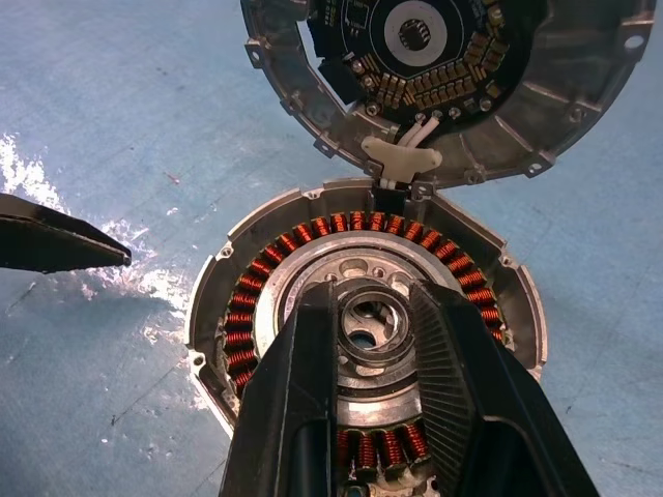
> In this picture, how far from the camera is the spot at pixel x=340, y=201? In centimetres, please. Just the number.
14.5
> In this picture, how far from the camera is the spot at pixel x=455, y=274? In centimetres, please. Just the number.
12.7
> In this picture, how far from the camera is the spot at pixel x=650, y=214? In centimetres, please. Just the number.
16.9
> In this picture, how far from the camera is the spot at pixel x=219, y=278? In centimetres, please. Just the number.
12.8
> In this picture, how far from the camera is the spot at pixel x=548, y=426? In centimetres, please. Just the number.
6.1
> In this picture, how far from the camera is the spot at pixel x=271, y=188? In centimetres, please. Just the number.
18.9
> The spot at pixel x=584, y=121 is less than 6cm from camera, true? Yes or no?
no
